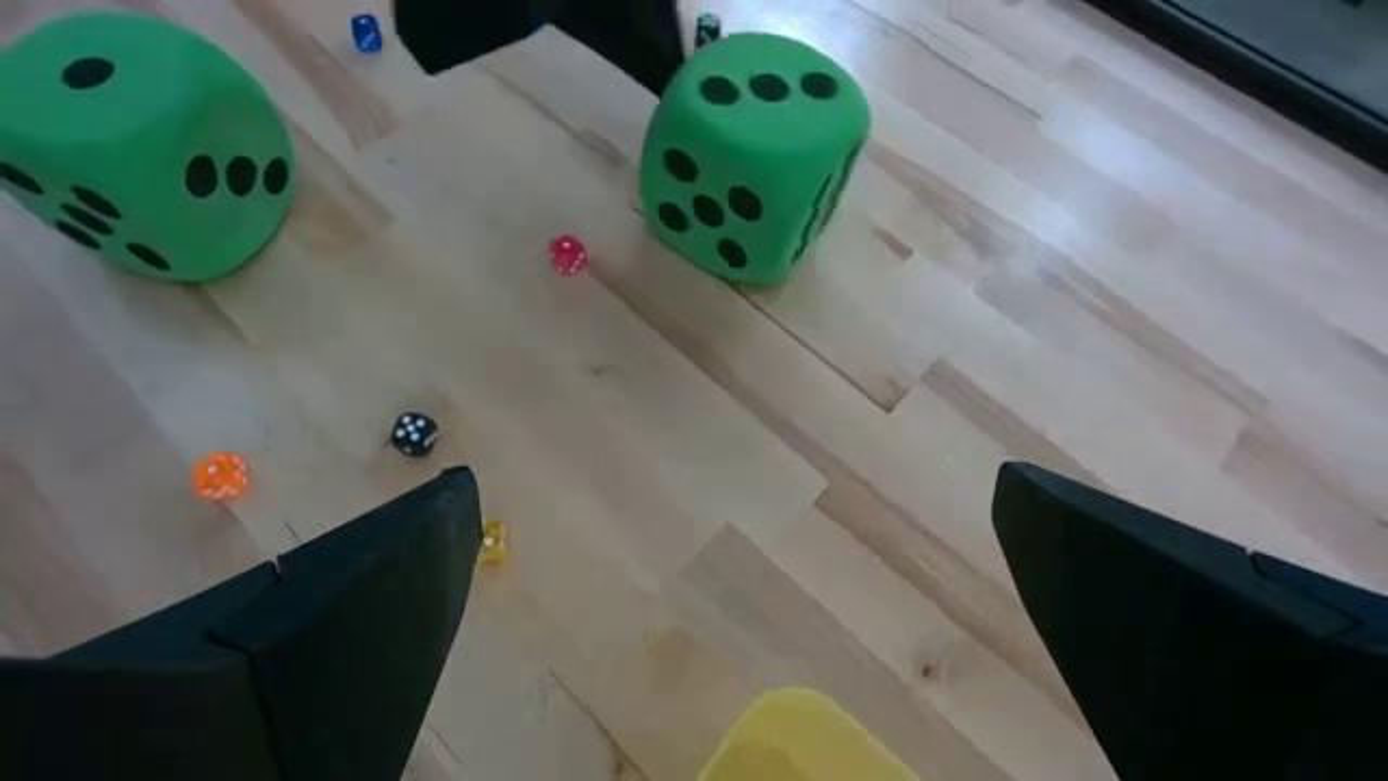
Would it be a mistake to describe the bright green die at [760, 126] as being to the right of the orange die at [220, 469] in this photo?
Answer:
no
If a scanner read the photo column by column starting from the left, which would it reach first: the orange die at [220, 469] or the bright green die at [760, 126]?
Answer:
the orange die
